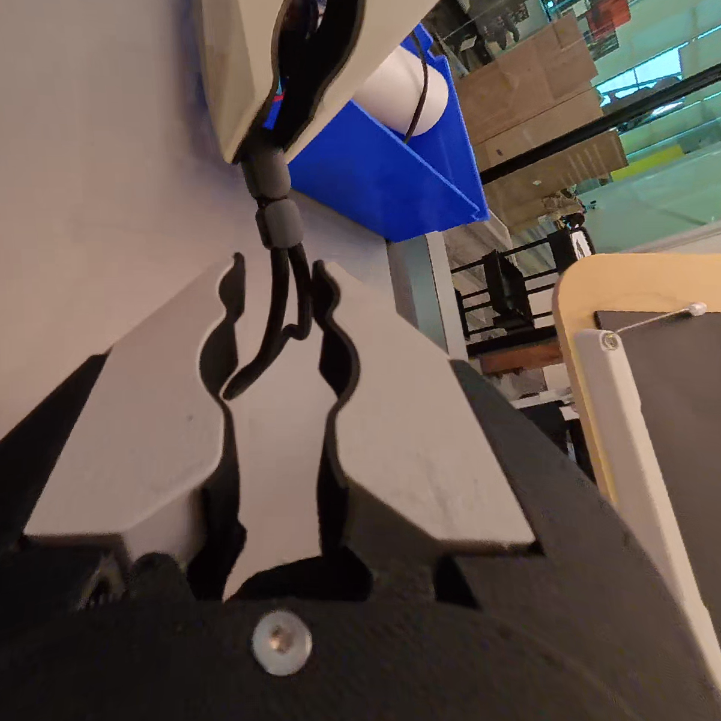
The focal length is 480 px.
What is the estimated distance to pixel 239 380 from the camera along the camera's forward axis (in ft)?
0.519

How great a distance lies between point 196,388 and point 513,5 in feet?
18.465

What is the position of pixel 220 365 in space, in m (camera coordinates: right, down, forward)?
(-0.030, 0.001, 0.098)

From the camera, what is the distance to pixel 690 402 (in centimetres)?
36.1

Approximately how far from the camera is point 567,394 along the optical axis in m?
3.287

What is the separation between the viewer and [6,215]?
0.190 m

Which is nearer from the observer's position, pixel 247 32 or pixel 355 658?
pixel 355 658

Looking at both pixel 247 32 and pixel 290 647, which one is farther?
pixel 247 32

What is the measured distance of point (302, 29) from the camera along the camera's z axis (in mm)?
348

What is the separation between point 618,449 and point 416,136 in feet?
1.275

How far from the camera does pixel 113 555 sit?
60mm

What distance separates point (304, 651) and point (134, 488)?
32mm

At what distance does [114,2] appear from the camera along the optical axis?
0.880 feet

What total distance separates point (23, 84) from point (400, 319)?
24.1 cm

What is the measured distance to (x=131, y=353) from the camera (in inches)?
3.48

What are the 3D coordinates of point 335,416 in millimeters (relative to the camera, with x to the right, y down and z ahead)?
(-5, 9, 84)

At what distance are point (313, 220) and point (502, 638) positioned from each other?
0.394 meters

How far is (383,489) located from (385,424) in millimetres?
13

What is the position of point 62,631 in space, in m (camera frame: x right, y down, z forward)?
(-0.031, 0.028, 0.049)

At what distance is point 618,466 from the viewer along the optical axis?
0.332 m
